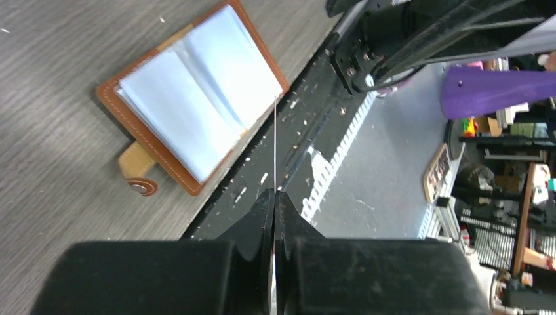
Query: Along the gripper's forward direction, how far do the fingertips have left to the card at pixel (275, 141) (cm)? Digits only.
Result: 13.1
